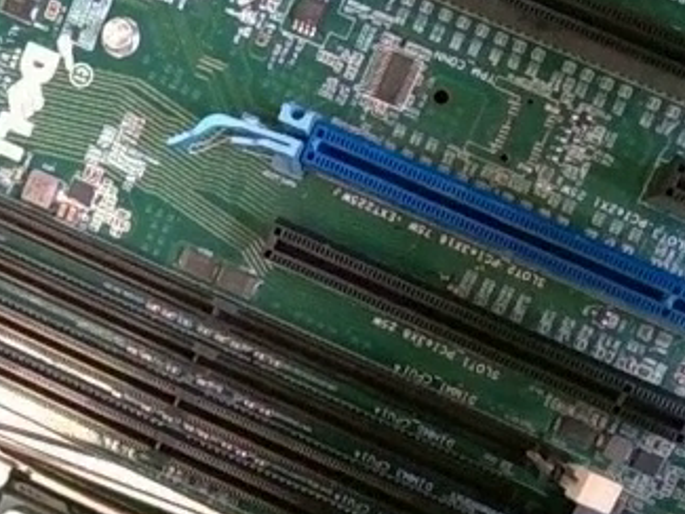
Prompt: depth from camera for the spot at pixel (x=49, y=304)
Round it. Say it as you would aloud.
Response: seventeen centimetres

Prompt: For this image, determine the depth of the spot at pixel (x=127, y=194). Round it. Say it as you would aloud.
Response: seventeen centimetres

Prompt: Is the spot at pixel (x=479, y=188) at less than 7 centimetres from the camera?
Response: no

Prompt: Is the green motherboard @ (x=140, y=127) less than 40 centimetres away from where the picture was taken?
Response: yes

